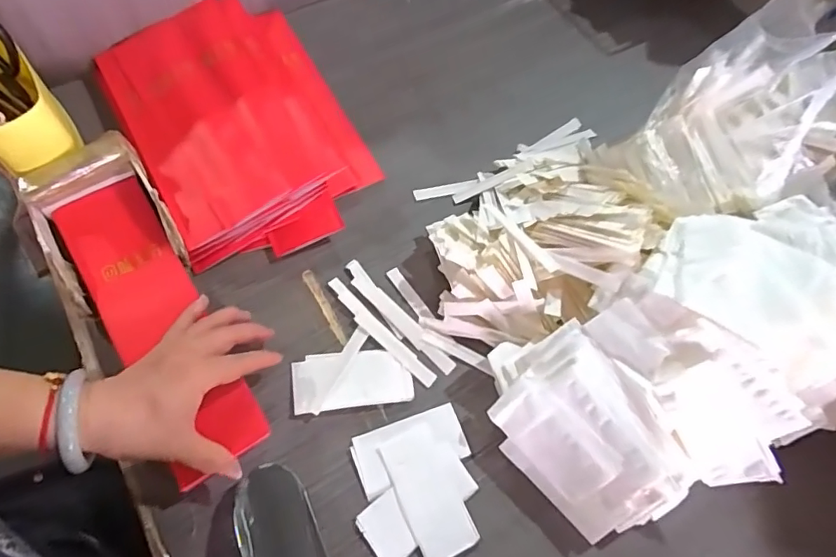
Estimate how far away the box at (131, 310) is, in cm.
44.1
